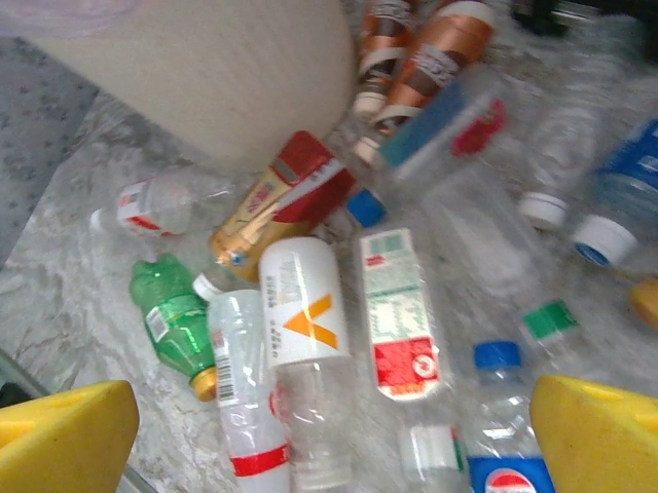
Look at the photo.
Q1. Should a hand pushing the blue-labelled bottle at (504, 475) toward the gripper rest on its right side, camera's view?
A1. yes

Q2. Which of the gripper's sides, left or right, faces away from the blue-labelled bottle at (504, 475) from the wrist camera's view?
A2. left

